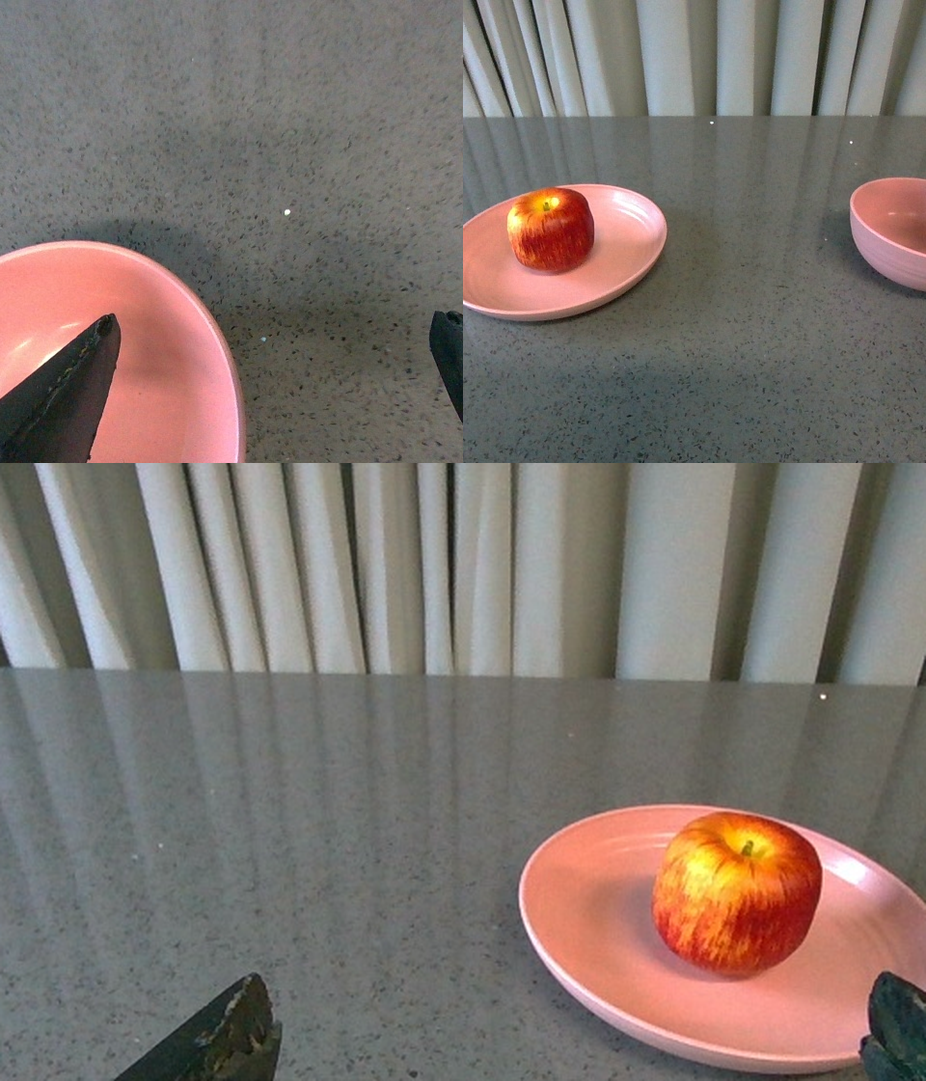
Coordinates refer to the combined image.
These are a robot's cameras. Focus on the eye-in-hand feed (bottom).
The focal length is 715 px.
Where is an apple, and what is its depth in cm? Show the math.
Pixel: (738, 889)
Edges: (658, 868), (812, 919)
Apparent size = √((812 − 658)² + (919 − 868)²) = 162 px
True size ≈ 6.7 cm
Depth = focal length × true size ÷ apparent size = 715 × 6.7 ÷ 162 = 29.6 cm
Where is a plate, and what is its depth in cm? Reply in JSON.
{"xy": [601, 933], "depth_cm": 35.2}
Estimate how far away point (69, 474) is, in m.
0.63
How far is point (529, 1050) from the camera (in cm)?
29.1
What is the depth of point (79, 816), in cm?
46.4
